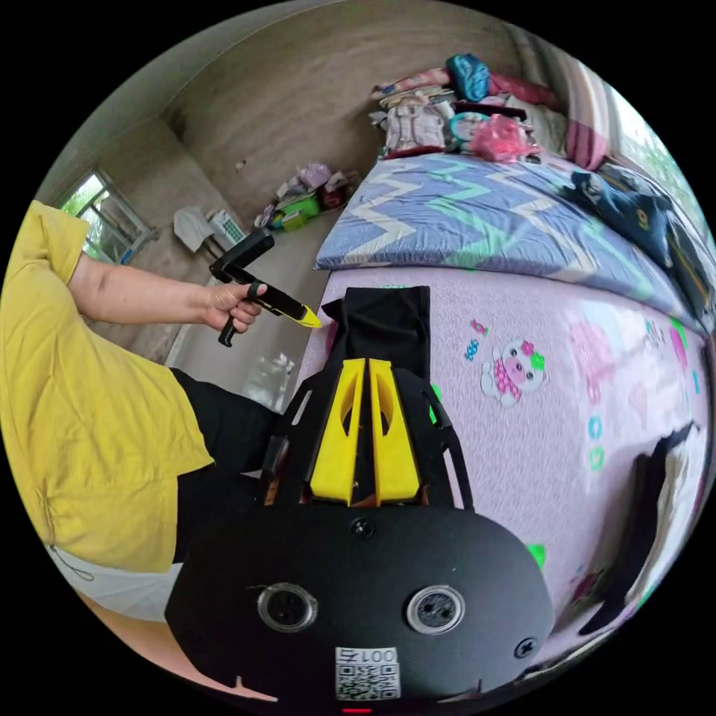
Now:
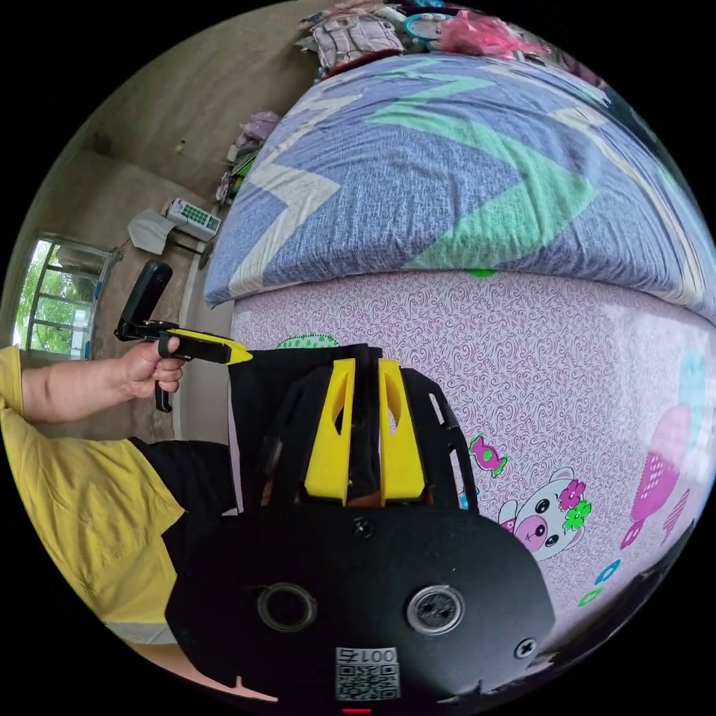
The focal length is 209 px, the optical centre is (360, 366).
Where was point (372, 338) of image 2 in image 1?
hidden
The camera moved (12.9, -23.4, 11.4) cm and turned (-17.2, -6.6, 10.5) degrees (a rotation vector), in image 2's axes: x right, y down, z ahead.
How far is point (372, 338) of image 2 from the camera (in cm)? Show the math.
Same point in image 1: hidden, so can't triangulate
Estimated depth: about 29.3 cm
